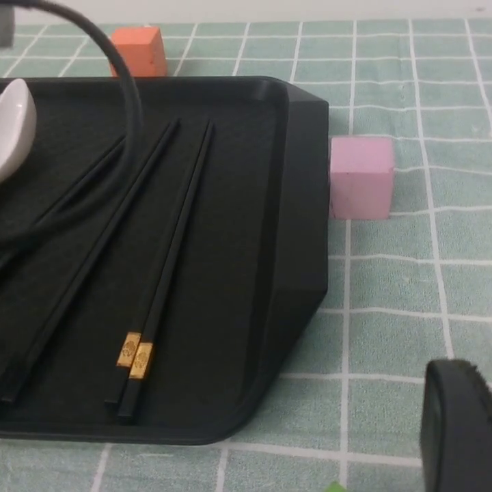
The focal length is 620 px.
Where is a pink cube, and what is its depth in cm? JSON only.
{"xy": [362, 175], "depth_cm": 35.1}
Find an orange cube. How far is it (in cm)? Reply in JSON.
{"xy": [137, 50], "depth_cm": 48.2}
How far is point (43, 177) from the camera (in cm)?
41.9
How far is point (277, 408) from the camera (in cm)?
27.6
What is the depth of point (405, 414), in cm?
26.7
